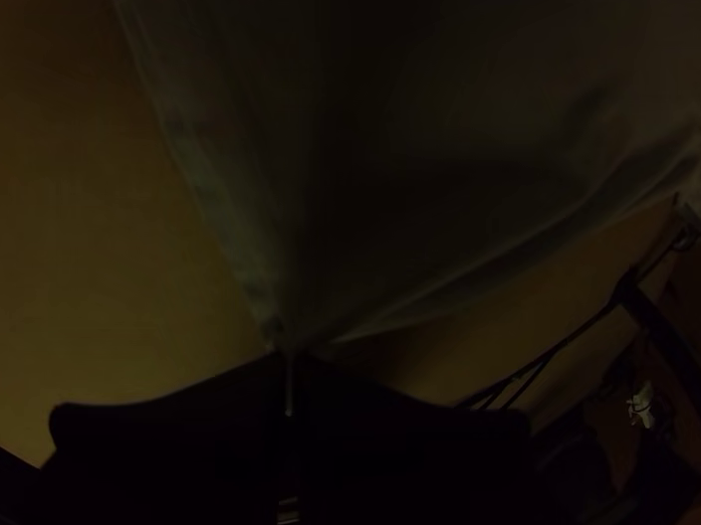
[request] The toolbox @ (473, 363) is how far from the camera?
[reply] This photo doesn't show any toolbox.
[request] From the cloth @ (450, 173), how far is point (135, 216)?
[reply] The distance is about 0.110 m.
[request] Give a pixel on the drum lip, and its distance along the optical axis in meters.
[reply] I don't see the drum lip anywhere in the frame.
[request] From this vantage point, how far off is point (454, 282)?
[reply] Close to 0.152 m.
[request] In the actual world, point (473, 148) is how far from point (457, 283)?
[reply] Best guess: 0.063 m.
